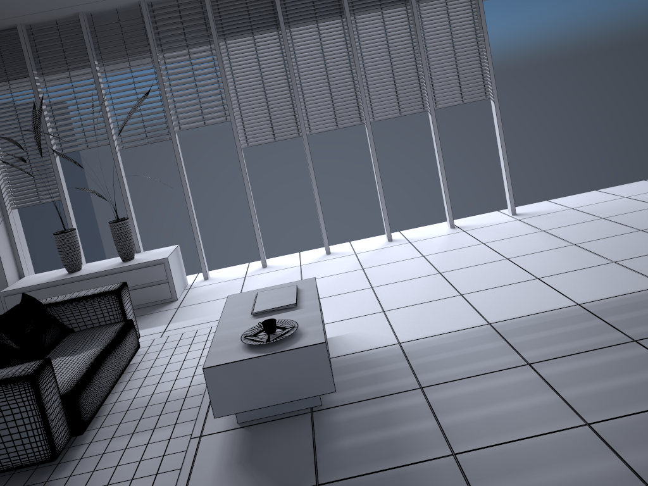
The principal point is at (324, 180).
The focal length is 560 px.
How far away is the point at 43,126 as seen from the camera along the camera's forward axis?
5.89 m

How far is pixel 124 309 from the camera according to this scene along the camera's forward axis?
4268 millimetres

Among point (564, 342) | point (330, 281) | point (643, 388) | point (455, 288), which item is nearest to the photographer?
point (643, 388)

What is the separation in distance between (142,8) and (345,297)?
3.64m

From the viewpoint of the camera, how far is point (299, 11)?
6.03 metres

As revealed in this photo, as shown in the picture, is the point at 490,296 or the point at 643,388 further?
the point at 490,296

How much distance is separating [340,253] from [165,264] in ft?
6.10

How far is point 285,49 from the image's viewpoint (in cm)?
595

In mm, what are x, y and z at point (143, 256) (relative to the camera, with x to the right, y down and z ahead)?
(-1879, 789, 5822)

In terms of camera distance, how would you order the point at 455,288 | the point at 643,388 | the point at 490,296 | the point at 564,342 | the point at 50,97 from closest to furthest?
the point at 643,388, the point at 564,342, the point at 490,296, the point at 455,288, the point at 50,97

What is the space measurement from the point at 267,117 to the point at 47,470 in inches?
158

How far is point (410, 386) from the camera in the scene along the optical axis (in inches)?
120

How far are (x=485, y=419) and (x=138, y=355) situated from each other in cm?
276

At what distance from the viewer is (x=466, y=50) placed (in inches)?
244

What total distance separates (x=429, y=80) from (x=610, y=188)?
258 cm

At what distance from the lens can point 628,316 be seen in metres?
3.36

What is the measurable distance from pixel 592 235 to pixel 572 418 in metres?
2.90

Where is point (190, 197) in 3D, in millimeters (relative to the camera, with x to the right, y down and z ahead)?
(-1461, 176, 6087)

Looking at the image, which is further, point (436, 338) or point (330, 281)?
point (330, 281)

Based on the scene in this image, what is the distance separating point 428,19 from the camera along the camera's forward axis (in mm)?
6127

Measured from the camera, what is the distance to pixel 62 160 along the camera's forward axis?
1689 centimetres

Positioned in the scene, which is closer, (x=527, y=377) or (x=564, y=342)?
(x=527, y=377)

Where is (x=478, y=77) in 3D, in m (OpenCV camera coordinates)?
(1.73, -1.16, 6.23)
